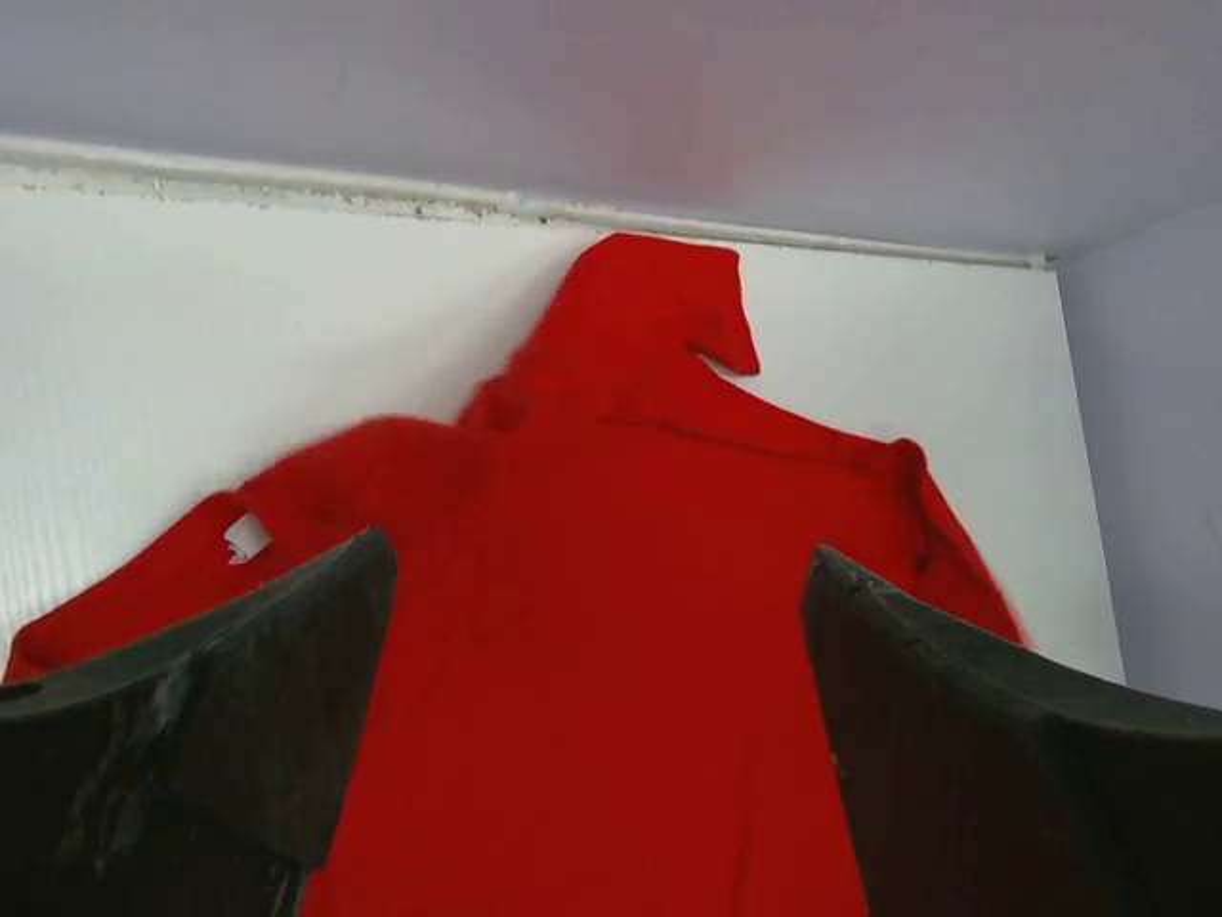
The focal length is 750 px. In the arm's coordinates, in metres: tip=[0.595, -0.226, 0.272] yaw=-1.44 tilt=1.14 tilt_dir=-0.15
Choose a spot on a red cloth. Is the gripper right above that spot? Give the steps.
Red cloth: at (596, 740)
Spot straight below the gripper: (346, 591)
Error right in the picture ≈ 0.135 m
Error up in the picture ≈ -0.078 m
Picture right, in the arm's axes = (cos(yaw), sin(yaw)) = (cos(-1.44), sin(-1.44)) = (0.130, -0.991)
Picture up, in the arm's axes = (-sin(yaw), cos(yaw)) = (0.991, 0.130)
Move = error right · picture right + error up · picture up = 0.135 · (0.130, -0.991) + (-0.078) · (0.991, 0.130) = (-0.060, -0.144) m
New position = tip + move = (0.595, -0.226) + (-0.060, -0.144) = (0.535, -0.370) m
Distance to move = √((-0.060)² + (-0.144)²) = 0.156 m
Lined up (within 0.02 m)? 0.156 ≥ 0.02, so no
